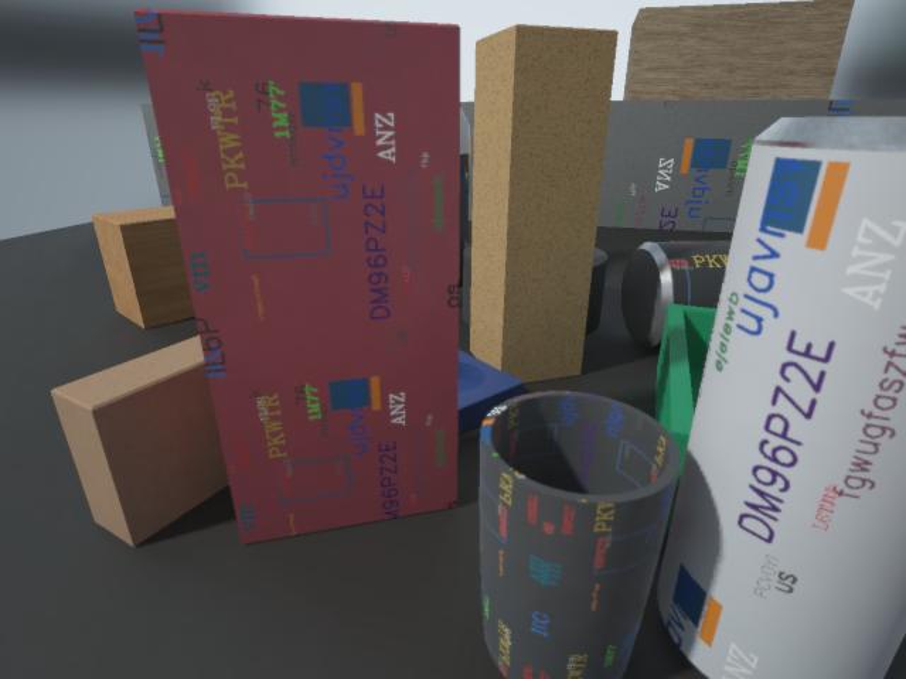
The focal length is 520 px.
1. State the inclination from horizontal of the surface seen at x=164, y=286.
90 deg
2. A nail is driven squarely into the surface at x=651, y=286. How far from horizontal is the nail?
0 deg
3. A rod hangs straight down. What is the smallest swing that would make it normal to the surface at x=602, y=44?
90 deg
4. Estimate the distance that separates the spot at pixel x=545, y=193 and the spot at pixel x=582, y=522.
17.9 cm
